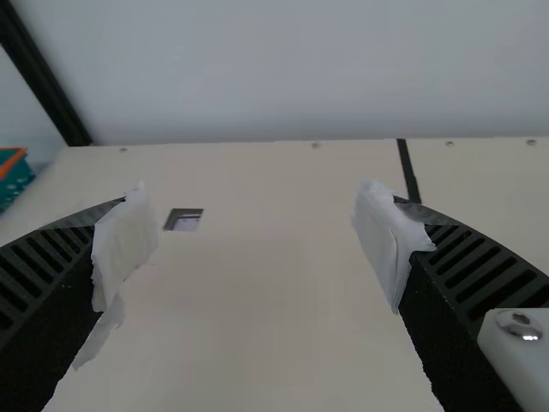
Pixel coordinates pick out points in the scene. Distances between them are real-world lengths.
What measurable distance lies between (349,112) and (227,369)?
0.53 meters

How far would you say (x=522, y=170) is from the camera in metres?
0.56

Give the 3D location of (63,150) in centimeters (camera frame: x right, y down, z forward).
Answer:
(-50.9, -13.2, 80.1)

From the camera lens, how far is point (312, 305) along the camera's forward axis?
44.6cm

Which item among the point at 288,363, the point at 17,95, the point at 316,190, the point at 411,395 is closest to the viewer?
the point at 411,395

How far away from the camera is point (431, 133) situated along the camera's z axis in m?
0.69

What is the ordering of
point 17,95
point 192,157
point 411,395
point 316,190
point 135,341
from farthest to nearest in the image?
point 17,95 > point 192,157 > point 316,190 > point 135,341 > point 411,395

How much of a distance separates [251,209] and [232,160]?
146 mm

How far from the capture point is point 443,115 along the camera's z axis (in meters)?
0.67

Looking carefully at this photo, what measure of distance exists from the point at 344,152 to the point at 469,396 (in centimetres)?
61.4

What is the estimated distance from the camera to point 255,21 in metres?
0.59

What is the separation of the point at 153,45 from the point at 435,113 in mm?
570

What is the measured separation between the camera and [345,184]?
59.3 cm

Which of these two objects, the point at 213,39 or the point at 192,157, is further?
the point at 192,157

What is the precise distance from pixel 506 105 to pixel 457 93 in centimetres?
9.7

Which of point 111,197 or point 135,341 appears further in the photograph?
point 111,197

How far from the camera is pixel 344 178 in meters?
0.60

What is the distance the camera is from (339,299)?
0.45m

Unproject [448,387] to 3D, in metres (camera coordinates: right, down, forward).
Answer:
(0.038, 0.040, 0.073)

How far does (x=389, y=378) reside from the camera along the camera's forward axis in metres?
0.37

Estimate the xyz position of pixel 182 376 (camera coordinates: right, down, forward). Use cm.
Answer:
(-11.2, 20.6, 40.3)

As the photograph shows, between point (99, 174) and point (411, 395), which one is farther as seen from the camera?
point (99, 174)

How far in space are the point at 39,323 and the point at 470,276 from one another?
0.304 feet
